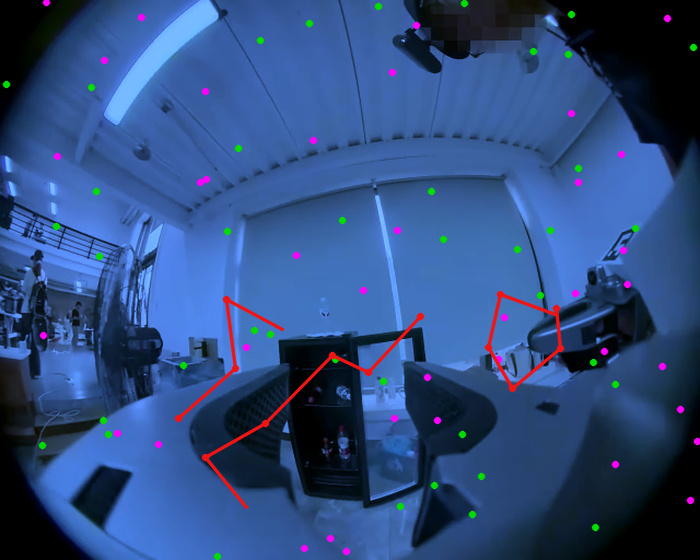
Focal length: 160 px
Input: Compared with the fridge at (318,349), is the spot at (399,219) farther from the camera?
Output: yes
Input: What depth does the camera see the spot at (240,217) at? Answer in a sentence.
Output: The picture puts the spot at (240,217) at a depth of 6.8 ft.
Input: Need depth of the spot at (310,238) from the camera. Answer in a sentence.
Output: Seen from the camera, the spot at (310,238) lies at a depth of 6.0 ft.
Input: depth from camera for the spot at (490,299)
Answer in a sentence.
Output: In this image, the depth of the spot at (490,299) is roughly 4.3 ft.
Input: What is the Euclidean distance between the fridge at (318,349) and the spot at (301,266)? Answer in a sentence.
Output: The spot at (301,266) lies at a distance from the fridge at (318,349) of about 3.7 ft.
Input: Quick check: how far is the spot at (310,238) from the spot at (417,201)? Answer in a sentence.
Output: The spot at (417,201) lies at a distance from the spot at (310,238) of about 4.2 ft.
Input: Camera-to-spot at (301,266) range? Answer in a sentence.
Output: Measured from the camera, the spot at (301,266) is 5.8 ft away.
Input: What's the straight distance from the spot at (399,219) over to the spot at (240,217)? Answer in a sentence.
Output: The Euclidean distance from the spot at (399,219) to the spot at (240,217) measures 7.2 ft.
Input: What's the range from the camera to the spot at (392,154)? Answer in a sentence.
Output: Seen from the camera, the spot at (392,154) lies at a depth of 5.1 ft.
